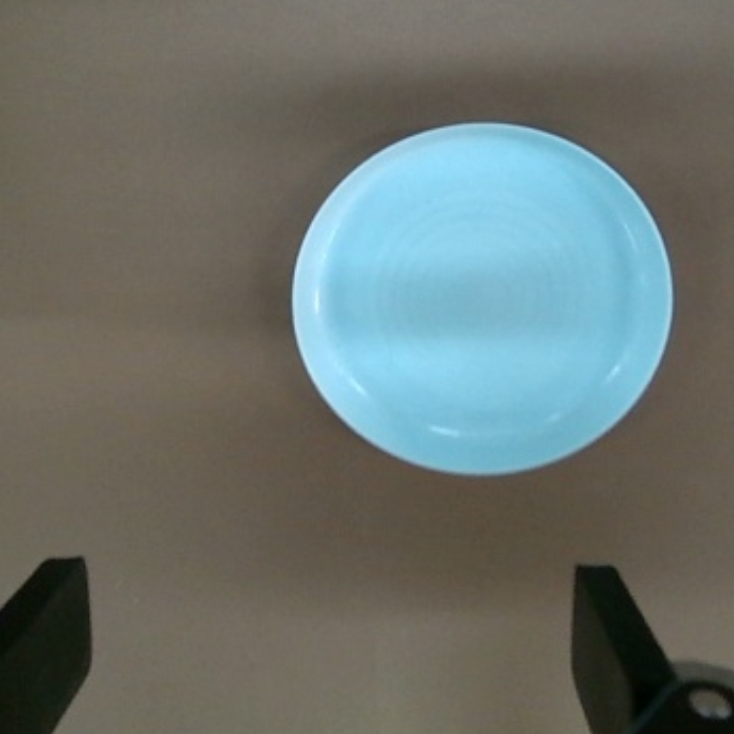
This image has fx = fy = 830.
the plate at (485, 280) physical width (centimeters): 18.4
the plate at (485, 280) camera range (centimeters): 41.5
